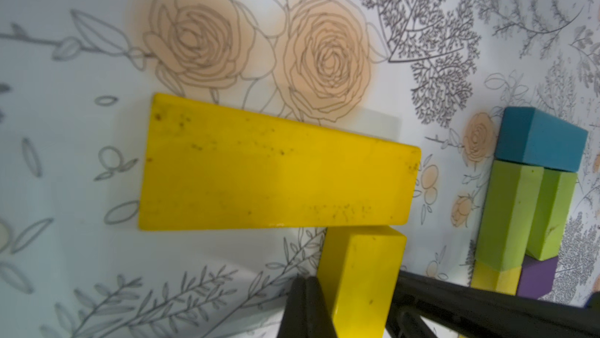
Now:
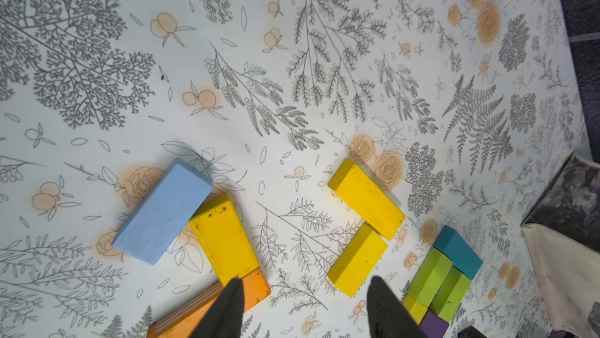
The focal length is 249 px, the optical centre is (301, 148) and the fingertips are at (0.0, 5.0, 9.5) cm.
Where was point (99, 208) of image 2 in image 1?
out of view
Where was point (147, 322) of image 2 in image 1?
out of view
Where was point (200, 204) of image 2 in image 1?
out of view
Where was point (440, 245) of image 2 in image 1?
[513, 152]
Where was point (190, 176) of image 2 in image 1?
out of view
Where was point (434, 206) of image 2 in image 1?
[474, 85]
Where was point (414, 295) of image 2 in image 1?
[494, 260]
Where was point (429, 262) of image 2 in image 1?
[502, 191]
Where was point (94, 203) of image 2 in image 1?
out of view
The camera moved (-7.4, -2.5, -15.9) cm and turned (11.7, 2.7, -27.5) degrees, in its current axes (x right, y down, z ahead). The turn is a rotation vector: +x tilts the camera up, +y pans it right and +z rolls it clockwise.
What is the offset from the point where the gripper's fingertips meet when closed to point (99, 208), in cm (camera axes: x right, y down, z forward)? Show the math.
Match in image 1: out of view, so can't triangulate
Depth by eye ≈ 15.6 cm
Right of the camera ≈ -12.7 cm
Down from the camera ≈ 3.5 cm
From the fingertips = (right, down, depth) - fingertips = (-12.7, 3.5, 15.6) - (0.0, 5.0, 9.5) = (-12.7, -1.5, 6.1) cm
Is that point where the fingertips would close? no
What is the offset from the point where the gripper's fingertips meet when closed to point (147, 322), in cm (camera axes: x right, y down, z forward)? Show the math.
Match in image 1: out of view, so can't triangulate
Depth by eye ≈ 18.1 cm
Right of the camera ≈ -11.2 cm
Down from the camera ≈ 11.9 cm
From the fingertips = (right, down, depth) - fingertips = (-11.2, 11.9, 18.1) - (0.0, 5.0, 9.5) = (-11.2, 6.9, 8.6) cm
Is that point where the fingertips would close? no
